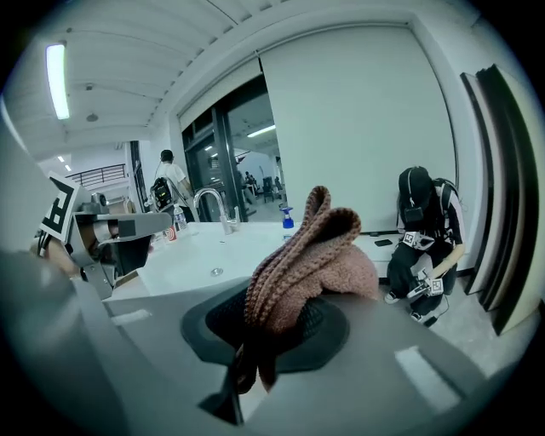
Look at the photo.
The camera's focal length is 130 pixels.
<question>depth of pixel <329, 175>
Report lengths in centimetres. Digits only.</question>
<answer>100.8</answer>
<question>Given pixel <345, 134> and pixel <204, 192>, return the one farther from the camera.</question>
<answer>pixel <345, 134></answer>
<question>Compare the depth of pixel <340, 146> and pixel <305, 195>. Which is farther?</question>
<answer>pixel <305, 195></answer>
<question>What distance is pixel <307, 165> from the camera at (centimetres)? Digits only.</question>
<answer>106.2</answer>
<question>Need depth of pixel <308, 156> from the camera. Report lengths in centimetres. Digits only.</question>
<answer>103.4</answer>
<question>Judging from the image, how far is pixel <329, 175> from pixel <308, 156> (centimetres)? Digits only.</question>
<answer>24.8</answer>
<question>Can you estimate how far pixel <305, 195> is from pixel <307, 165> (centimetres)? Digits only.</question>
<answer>26.7</answer>
